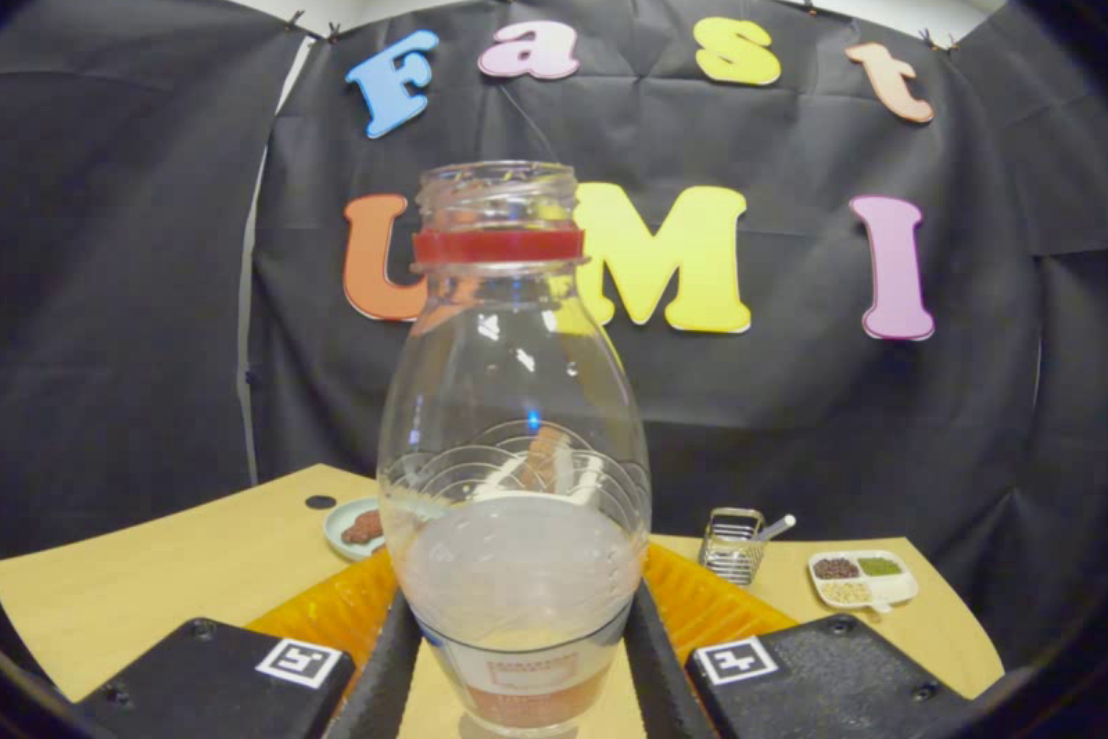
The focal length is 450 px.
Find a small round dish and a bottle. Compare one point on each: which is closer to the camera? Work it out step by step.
Small round dish: pixel (343, 515), depth ~ 62.5 cm
Bottle: pixel (515, 494), depth ~ 8.3 cm
Comparison: 8.3 < 62.5
Answer: bottle
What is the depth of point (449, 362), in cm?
8.5
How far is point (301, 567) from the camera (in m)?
0.482
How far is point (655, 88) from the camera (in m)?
0.736
